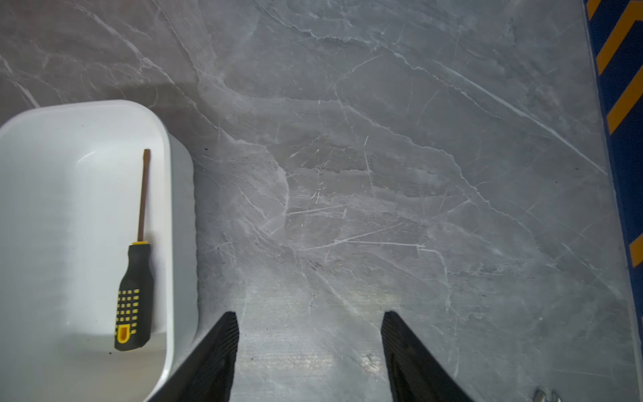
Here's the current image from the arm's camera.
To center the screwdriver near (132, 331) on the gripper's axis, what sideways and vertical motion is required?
It's 16.9 cm left and 11.3 cm down in the gripper's frame.
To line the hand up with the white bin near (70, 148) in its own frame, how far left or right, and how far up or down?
To line the gripper up with the white bin near (70, 148) in its own frame, it should move 26.0 cm left and 2.1 cm up.
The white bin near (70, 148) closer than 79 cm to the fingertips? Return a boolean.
True
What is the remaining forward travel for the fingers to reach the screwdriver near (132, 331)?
Estimated 7.5 cm.
